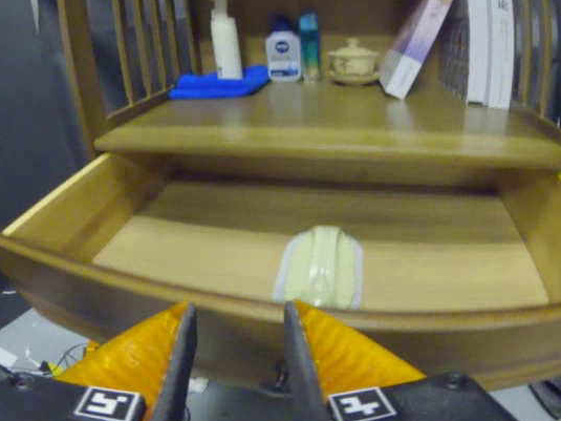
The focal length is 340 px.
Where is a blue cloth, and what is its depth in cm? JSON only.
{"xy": [198, 86], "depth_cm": 52.0}
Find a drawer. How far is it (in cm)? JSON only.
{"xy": [506, 289], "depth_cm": 23.9}
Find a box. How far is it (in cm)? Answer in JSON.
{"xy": [413, 42], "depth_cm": 38.2}
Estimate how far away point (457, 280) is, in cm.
26.8
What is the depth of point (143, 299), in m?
0.18
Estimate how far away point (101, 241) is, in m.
0.37
